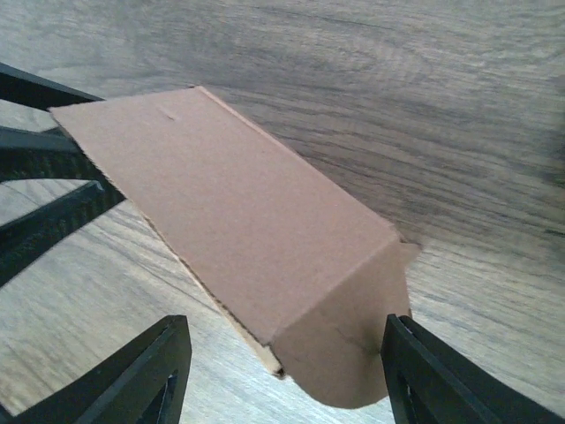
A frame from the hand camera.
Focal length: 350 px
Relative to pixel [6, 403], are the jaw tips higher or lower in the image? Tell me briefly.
The jaw tips are higher in the image.

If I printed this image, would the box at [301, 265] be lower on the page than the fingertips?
No.

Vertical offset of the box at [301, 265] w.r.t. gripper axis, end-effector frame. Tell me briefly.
Should be 0.9 in up.

